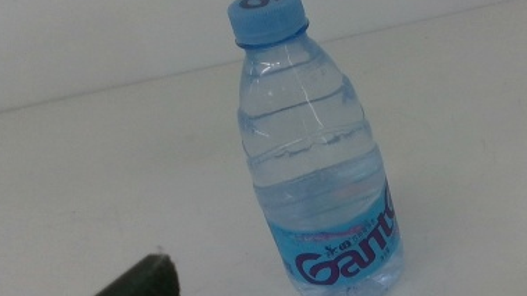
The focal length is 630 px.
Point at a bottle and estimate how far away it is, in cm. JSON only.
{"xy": [316, 163], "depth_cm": 28.3}
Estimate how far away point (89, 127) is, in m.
0.595
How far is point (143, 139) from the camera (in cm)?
54.9
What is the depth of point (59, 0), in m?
0.617
